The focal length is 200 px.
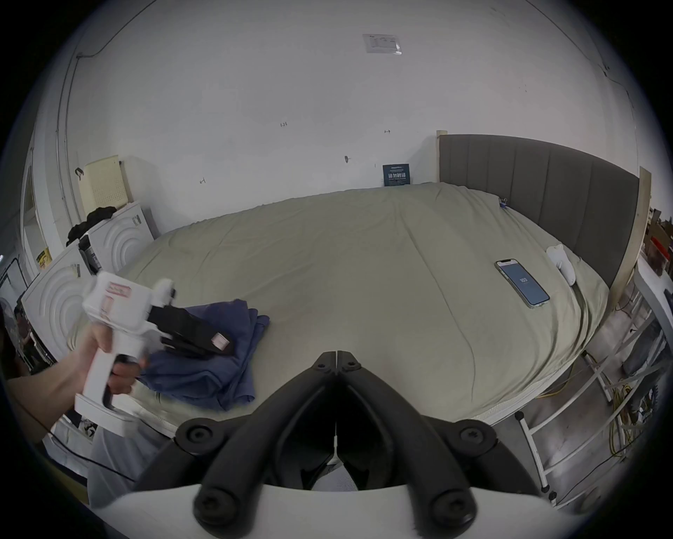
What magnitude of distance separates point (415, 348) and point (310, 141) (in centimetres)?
120.4

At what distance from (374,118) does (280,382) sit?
1.319 m

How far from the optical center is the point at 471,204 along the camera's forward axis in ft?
2.029

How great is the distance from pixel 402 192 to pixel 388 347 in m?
0.814

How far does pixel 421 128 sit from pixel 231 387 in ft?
4.818

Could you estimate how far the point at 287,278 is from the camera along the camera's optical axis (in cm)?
42.2

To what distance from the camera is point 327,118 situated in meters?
0.956

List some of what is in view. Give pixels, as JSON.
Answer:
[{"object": "phone", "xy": [521, 288]}, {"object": "grey headboard", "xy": [539, 190]}]

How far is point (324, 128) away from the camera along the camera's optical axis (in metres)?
0.992

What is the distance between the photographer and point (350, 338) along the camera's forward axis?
28.1 cm

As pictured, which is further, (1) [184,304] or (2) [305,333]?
(1) [184,304]

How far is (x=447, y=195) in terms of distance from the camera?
0.748 meters

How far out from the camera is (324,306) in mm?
342

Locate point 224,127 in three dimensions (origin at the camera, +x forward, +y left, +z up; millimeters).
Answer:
(916, 714, 900)

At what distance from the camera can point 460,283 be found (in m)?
0.335

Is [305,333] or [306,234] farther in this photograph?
[306,234]

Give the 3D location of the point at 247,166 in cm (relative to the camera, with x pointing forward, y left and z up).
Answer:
(107.8, 56.8, 65.5)

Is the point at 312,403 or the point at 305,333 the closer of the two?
the point at 312,403
